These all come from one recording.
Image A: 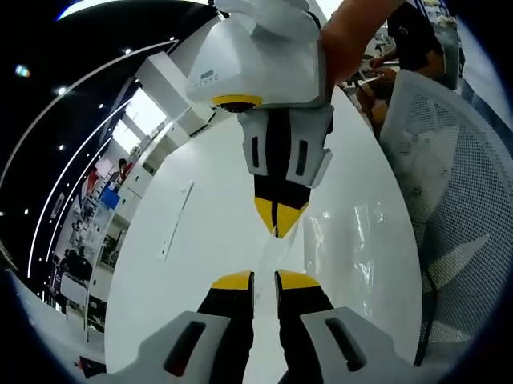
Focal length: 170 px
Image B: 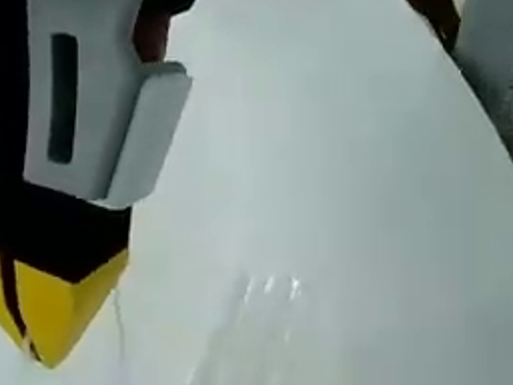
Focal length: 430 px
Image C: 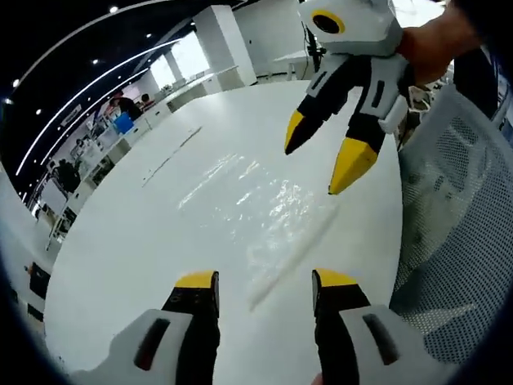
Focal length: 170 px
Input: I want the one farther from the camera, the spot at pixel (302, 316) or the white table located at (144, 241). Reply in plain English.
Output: I'd go with the white table located at (144, 241).
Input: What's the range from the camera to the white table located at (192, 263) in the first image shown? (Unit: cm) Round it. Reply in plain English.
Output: Maybe 35 centimeters.
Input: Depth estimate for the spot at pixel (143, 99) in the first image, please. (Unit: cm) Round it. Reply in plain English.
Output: That's 367 centimeters.
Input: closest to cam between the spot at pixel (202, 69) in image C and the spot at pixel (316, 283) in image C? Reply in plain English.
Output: That would be the spot at pixel (316, 283) in image C.
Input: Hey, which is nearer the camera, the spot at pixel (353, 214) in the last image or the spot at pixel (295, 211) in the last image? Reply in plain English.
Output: The spot at pixel (353, 214) in the last image, it seems.
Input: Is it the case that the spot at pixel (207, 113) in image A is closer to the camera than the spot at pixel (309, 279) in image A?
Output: No.
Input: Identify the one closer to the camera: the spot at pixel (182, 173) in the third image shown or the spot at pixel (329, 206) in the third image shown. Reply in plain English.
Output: Should be the spot at pixel (329, 206) in the third image shown.
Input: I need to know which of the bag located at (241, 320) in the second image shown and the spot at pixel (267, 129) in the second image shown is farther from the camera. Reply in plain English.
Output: The spot at pixel (267, 129) in the second image shown, by depth.
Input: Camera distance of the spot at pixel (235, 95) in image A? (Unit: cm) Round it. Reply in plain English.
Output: About 6 centimeters.
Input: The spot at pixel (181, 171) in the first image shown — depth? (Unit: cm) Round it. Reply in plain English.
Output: I'd estimate 74 centimeters.
